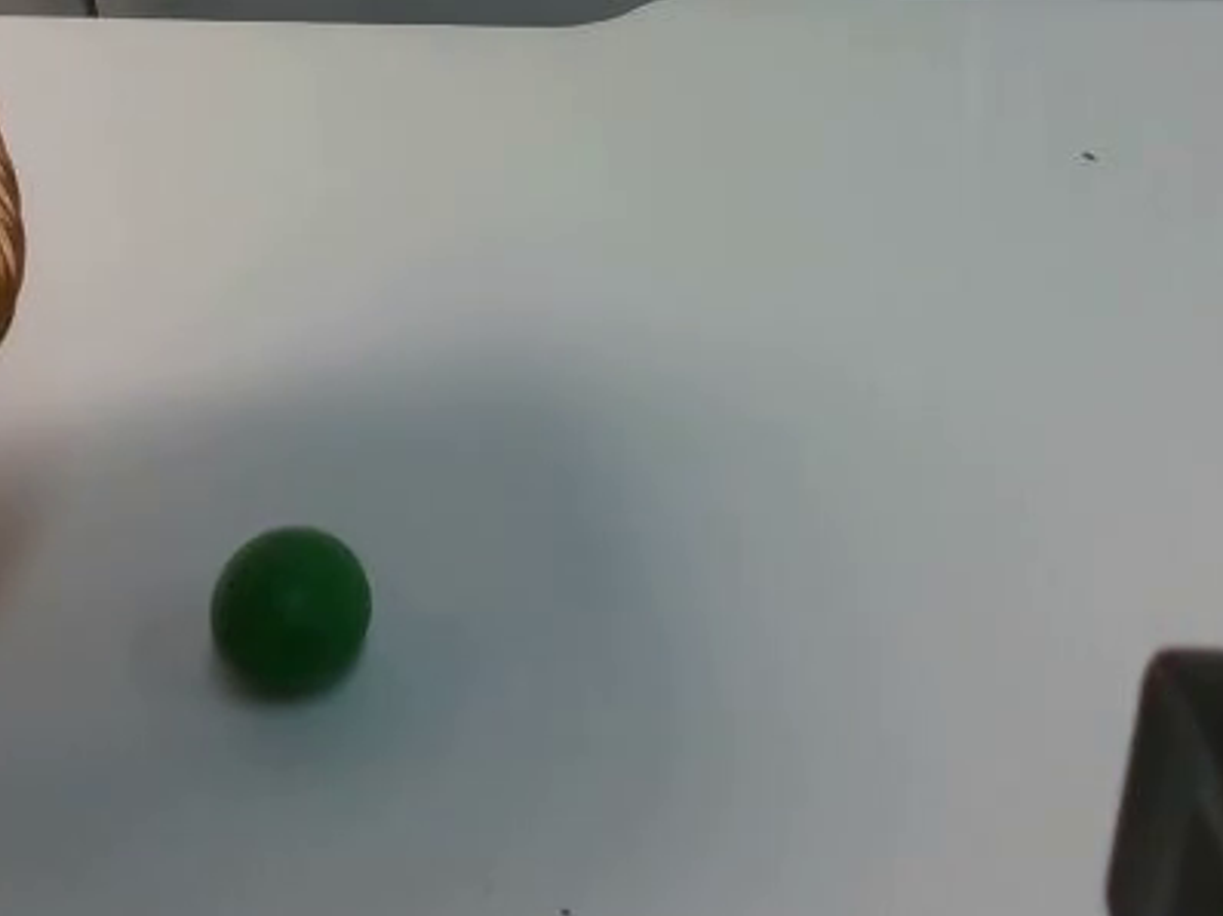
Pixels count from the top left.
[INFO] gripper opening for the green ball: 4.2 cm
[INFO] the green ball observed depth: 50.1 cm
